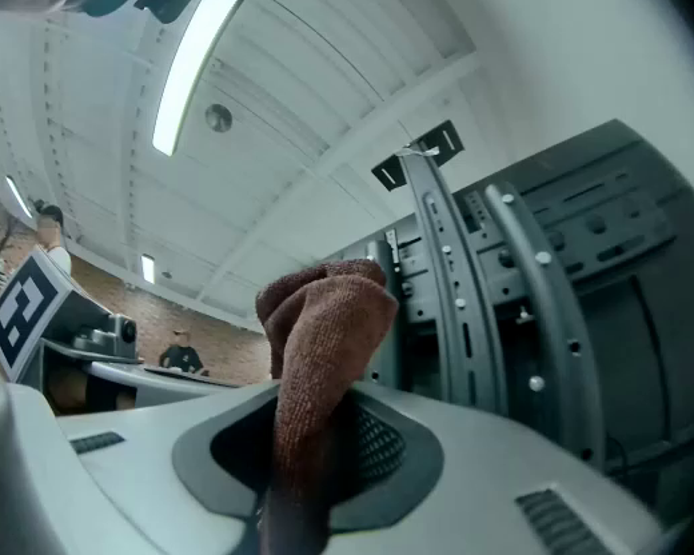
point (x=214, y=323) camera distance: 3.922 metres.
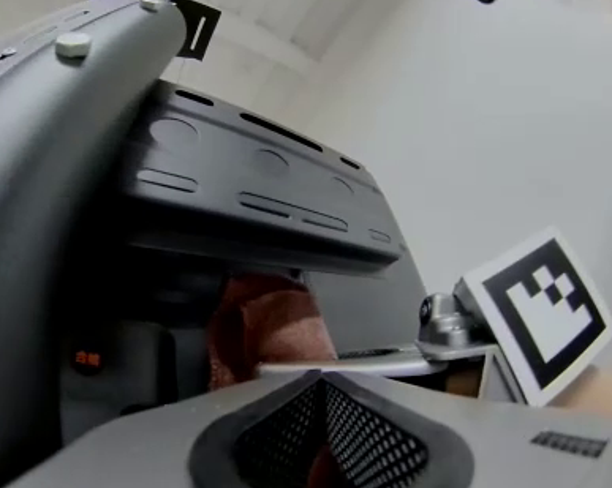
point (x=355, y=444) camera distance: 0.078 metres.
